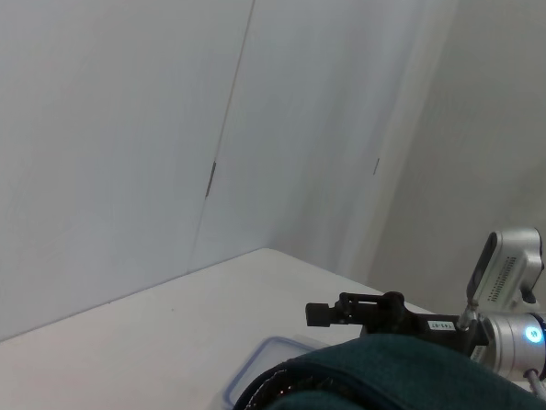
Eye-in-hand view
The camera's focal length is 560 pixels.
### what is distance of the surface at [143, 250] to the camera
That's 59 cm.

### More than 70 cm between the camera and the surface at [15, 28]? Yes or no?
No.

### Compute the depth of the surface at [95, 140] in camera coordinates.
It's roughly 47 cm from the lens.

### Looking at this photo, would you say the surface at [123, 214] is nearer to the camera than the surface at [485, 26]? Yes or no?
Yes.

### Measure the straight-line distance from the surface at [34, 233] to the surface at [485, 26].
roughly 142 cm

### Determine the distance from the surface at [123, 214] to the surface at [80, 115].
Roughly 12 cm in a straight line.

